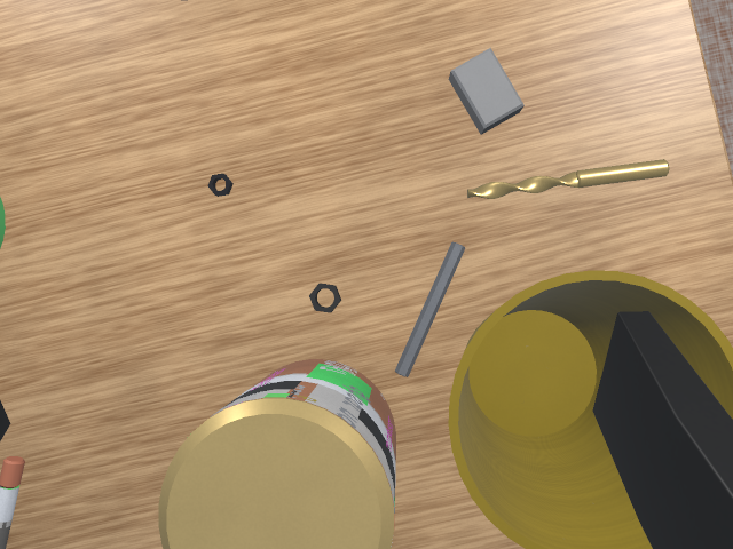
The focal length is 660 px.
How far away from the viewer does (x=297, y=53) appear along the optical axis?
1.026 feet

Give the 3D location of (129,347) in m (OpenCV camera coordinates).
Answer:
(-0.113, 0.035, 0.316)

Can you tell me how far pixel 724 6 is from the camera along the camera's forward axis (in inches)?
44.54

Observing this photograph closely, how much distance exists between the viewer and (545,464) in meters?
0.270

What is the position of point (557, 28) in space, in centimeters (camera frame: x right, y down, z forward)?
(8.9, -11.5, 30.7)

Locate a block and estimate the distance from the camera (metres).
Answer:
(486, 90), 0.293 metres

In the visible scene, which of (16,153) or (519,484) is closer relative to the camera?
(519,484)

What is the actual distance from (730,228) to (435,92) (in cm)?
14.9

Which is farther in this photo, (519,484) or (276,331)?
(276,331)

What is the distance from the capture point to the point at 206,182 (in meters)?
0.314

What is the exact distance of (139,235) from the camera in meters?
0.316

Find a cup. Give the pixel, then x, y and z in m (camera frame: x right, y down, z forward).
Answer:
(548, 402), at (0.083, 0.058, 0.301)

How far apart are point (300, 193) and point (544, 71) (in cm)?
12.7

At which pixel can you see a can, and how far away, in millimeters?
[288, 467], 201 millimeters

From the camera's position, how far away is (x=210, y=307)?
1.030ft

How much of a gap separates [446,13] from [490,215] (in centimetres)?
9.7

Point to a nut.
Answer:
(317,304)

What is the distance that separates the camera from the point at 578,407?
301mm

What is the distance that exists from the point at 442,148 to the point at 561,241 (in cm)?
7.0

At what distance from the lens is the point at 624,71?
12.01 inches
